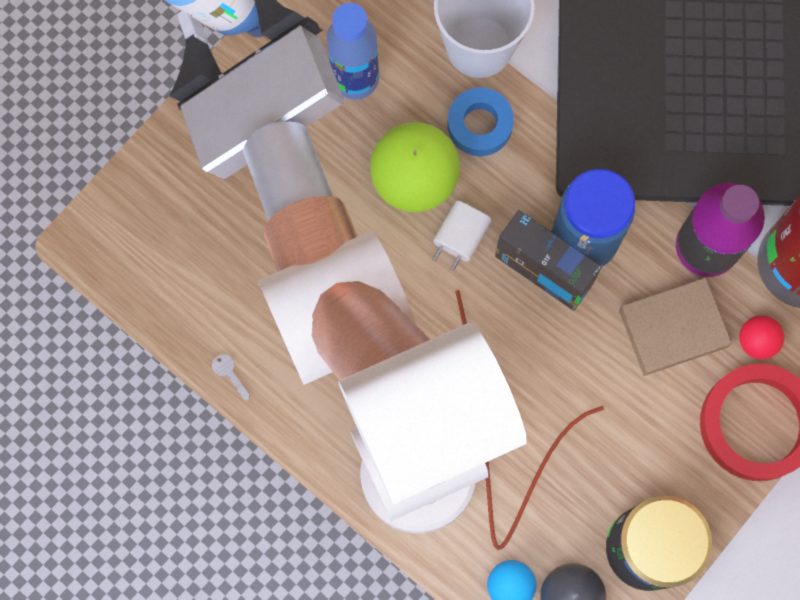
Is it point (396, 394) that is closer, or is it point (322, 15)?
point (396, 394)

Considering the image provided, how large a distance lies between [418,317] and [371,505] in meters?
0.182

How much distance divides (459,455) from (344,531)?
3.839 feet

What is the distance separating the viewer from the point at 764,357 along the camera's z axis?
133.5 cm

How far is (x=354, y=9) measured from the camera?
1290 millimetres

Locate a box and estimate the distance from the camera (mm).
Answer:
[546, 260], 1304 mm

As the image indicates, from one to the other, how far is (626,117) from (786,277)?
0.215m

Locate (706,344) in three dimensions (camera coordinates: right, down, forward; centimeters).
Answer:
(27.5, 4.0, 134.2)

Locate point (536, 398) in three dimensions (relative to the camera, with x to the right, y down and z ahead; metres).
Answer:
(0.124, 0.089, 1.354)

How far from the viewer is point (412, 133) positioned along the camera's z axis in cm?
133.5

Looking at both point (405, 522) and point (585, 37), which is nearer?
point (405, 522)

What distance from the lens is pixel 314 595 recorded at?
1960 mm

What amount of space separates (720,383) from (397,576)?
2.473 ft

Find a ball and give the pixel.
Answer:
(761,337)

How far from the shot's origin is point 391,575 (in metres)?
1.965

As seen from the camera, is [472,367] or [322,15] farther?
[322,15]

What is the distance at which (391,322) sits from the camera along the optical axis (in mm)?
907

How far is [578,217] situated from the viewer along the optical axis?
1.261 metres

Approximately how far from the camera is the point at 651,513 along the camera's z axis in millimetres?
1221
